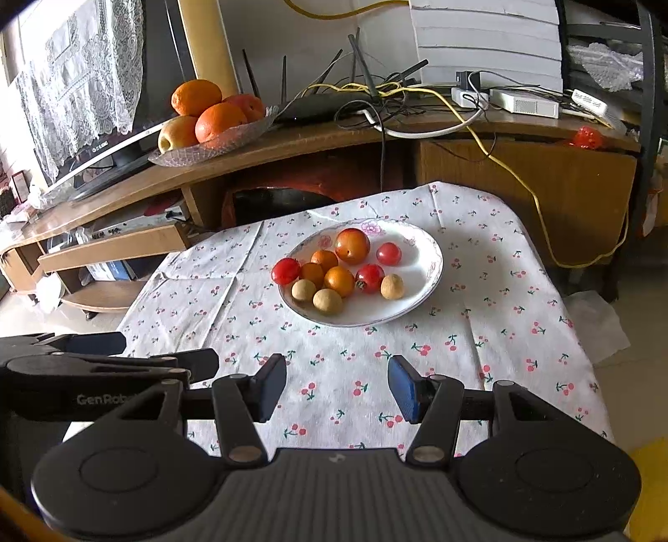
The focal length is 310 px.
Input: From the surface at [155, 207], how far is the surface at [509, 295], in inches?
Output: 24.1in
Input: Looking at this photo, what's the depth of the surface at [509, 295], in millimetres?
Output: 287mm
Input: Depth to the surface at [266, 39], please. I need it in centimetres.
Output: 57.3cm
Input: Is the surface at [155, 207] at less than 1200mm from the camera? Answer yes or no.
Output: yes
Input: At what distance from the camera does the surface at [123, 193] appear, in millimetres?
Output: 463mm
